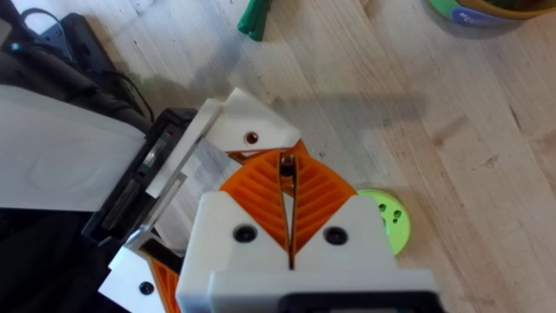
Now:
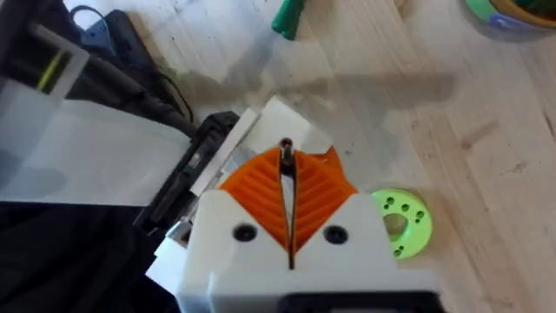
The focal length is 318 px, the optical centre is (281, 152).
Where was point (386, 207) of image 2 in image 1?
hidden
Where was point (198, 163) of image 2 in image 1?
[153, 161]
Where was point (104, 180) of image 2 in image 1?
[42, 179]
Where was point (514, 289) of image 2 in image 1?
[494, 286]
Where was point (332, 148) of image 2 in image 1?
[300, 141]
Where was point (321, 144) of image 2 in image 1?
[289, 138]
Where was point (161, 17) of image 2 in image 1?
[121, 21]
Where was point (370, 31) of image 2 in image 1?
[338, 31]
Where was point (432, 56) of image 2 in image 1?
[399, 53]
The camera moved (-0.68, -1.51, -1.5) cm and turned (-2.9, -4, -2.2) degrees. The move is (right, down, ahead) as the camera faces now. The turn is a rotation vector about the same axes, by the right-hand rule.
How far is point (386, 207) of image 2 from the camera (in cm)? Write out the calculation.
In image 1: hidden, so can't triangulate
Estimated depth: about 38.7 cm
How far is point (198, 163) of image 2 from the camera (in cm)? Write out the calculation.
In image 1: (153, 161)
Lens distortion: small
With the camera's turn undone = (153, 161) rotated by (2.9, 4, 2.2) degrees = (178, 140)
Shift in y = 140 - 163 = -23 px
Pixels from centre = 140 - 152 = -12 px
Depth = (focal length * move down - pixels from centre * move ahead) / shift = (318 * (-1.51) - (-12) * (-1.5)) / (-23) = (-480.18 - 18) / (-23) = -498.18 / (-23) = 21.7 cm
